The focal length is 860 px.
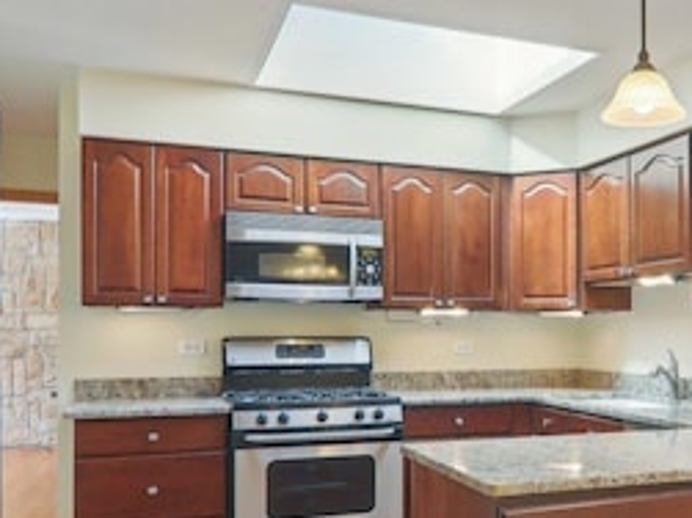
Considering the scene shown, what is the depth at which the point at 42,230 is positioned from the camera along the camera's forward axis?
927cm

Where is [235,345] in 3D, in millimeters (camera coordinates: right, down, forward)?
(-530, 453, 4556)

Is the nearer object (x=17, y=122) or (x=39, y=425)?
(x=17, y=122)

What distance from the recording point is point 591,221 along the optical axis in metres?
4.36

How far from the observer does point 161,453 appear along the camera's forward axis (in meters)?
3.97

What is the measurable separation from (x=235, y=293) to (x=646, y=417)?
2058 mm

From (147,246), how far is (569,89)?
7.11 ft

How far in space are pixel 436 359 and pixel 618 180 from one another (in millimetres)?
1492

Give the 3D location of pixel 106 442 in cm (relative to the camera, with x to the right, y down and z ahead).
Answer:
(-100, 80, 393)

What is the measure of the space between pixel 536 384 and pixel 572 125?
153cm

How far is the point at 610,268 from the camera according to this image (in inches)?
163

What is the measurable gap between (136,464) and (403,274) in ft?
5.24

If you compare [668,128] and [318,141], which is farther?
[318,141]

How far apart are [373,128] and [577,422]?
191 cm

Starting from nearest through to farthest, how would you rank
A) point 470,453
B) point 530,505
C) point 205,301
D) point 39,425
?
point 530,505 → point 470,453 → point 205,301 → point 39,425

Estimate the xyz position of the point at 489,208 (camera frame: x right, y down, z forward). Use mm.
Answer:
(808, -282, 4732)

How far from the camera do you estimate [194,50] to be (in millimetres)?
3996

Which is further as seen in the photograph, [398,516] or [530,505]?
[398,516]

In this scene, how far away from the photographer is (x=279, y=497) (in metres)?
3.96

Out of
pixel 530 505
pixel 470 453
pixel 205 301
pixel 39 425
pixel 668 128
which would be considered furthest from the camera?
pixel 39 425

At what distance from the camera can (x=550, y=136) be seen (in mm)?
4681

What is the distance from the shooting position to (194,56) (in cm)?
408

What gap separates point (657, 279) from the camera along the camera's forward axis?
12.4 feet
